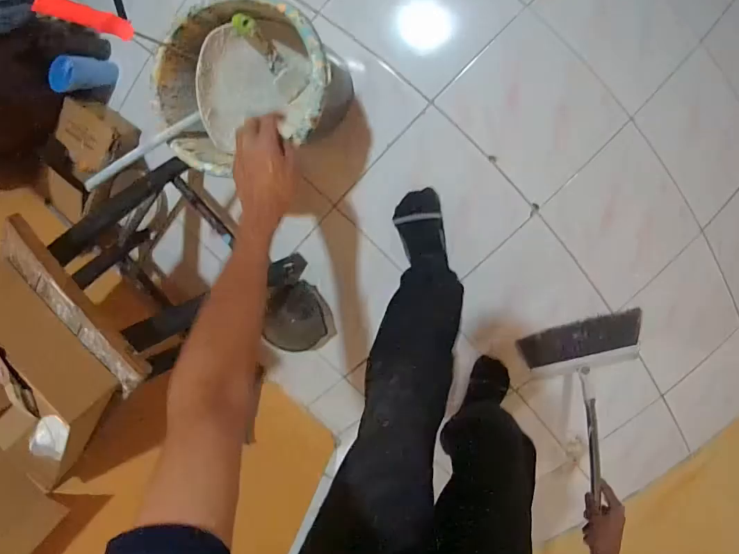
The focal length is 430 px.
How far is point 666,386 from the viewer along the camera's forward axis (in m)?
0.89

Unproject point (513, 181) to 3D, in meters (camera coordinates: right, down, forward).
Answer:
(0.292, -0.192, 0.817)

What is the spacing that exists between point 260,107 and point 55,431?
64.1cm

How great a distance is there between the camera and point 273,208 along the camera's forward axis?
45.8 cm

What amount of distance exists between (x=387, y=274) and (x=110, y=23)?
705 mm

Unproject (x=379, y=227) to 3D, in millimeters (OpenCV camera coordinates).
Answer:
(23, -102, 893)

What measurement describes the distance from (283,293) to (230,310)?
0.59 meters

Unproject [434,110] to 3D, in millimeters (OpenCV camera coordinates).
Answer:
(137, -332, 808)

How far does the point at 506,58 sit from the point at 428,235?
404 millimetres

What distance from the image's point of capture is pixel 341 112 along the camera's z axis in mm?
831

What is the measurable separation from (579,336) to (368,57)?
26.81 inches

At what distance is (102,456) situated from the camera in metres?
0.55

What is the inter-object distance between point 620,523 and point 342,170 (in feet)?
2.67

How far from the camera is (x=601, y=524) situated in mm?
450

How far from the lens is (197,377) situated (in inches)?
11.35

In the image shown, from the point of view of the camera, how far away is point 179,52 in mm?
556

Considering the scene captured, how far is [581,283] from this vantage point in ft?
2.75

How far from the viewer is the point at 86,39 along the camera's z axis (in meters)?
0.77
